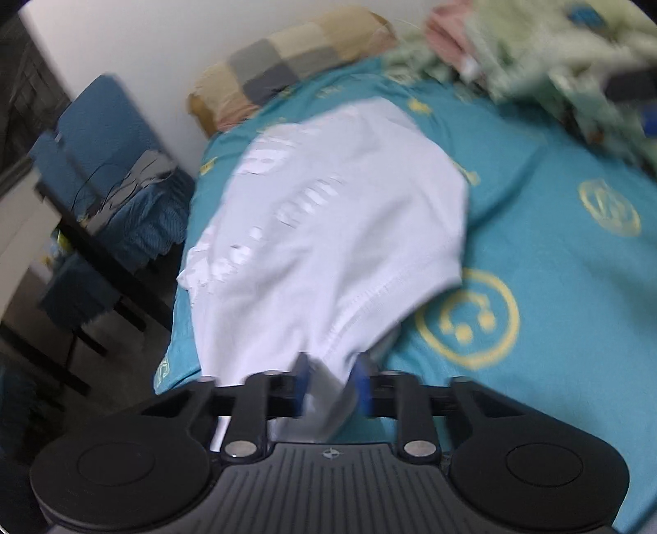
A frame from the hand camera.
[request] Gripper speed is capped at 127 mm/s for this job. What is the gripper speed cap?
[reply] 127 mm/s
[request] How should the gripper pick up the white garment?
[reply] Pinch a fold and lift gently.
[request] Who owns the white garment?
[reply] Can't tell from the photo.
[request] Compute the norm of the vector from the surface at [369, 163] to the surface at [453, 388]. In centimeters, please.
[reply] 20 cm
[request] How far is the surface at [453, 388] from where the picture was taken? In centimeters, please.
[reply] 9 cm
[request] I'm trying to figure out if the teal bedsheet at [554, 255] or the surface at [280, 79] is closer to the camera. Which?
[reply] the teal bedsheet at [554, 255]
[request] Please give distance of the surface at [404, 40] from the teal bedsheet at [554, 255]. In centimeters, please.
[reply] 77 cm
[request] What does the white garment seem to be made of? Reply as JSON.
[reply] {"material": "fabric"}
